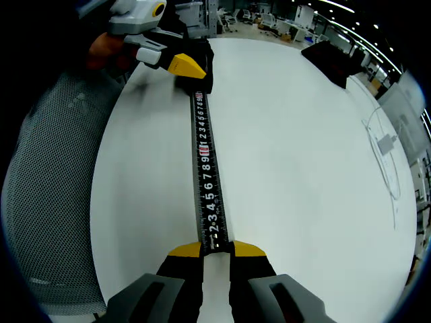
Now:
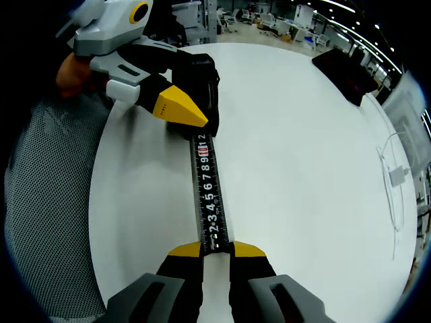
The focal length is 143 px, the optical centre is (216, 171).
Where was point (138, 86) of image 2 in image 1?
[160, 52]
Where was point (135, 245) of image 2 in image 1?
[135, 168]
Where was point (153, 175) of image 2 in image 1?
[161, 115]
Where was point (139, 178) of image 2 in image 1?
[149, 118]
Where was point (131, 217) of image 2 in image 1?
[137, 145]
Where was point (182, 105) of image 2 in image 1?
[189, 62]
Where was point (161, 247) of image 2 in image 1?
[159, 165]
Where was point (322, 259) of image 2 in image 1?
[314, 189]
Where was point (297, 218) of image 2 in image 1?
[281, 145]
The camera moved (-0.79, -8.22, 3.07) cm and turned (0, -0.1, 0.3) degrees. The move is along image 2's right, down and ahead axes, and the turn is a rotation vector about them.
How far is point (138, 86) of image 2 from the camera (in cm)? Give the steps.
In image 1: (160, 52)
Lens distortion: too large to triangulate
Estimated depth ≈ 9.1 cm
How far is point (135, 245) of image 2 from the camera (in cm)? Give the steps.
In image 1: (135, 168)
Lens distortion: too large to triangulate
Estimated depth ≈ 11.9 cm
